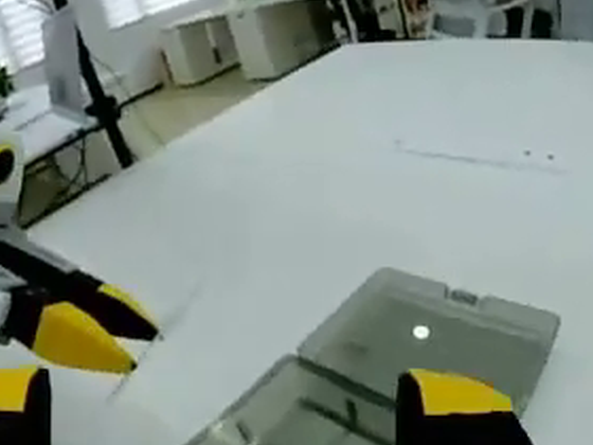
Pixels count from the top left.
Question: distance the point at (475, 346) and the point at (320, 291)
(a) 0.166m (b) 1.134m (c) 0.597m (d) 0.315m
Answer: (a) 0.166m

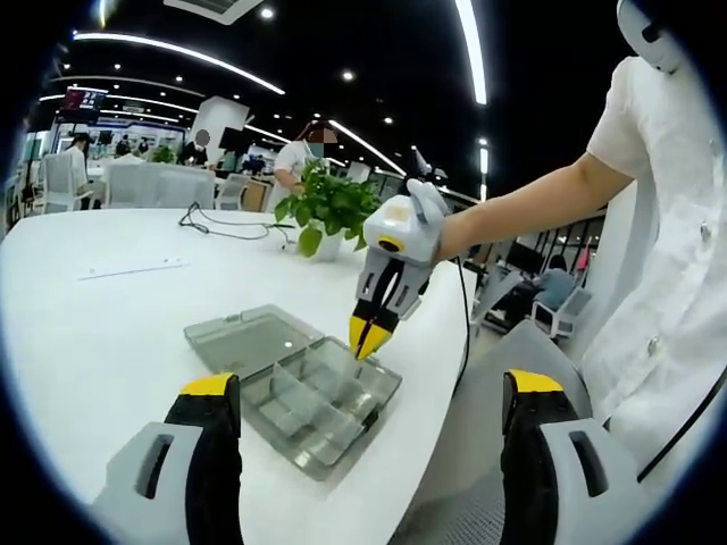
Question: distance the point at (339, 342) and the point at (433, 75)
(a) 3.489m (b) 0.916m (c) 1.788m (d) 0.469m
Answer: (a) 3.489m

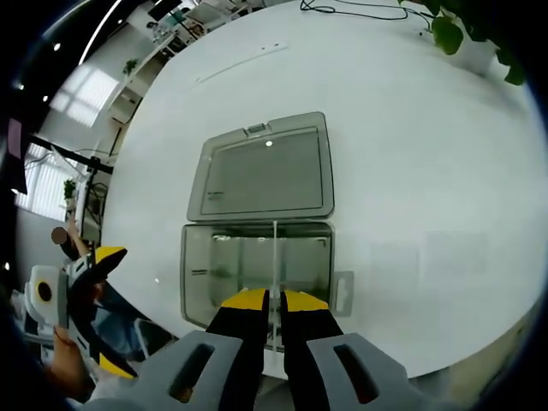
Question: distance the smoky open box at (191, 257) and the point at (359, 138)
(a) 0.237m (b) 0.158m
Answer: (a) 0.237m

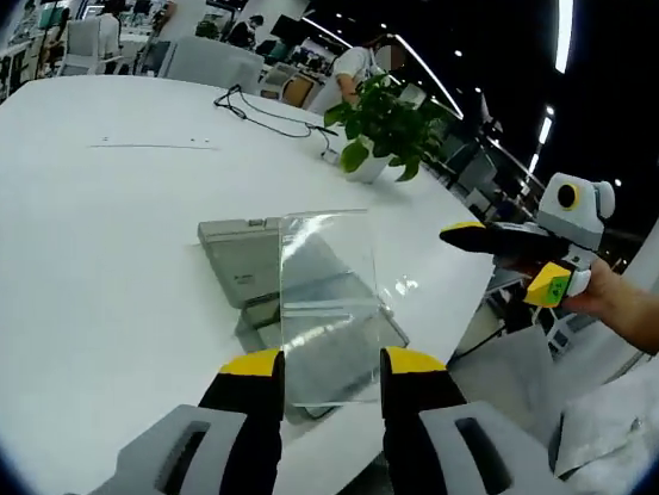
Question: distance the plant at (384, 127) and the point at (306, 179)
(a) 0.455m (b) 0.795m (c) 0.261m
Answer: (c) 0.261m

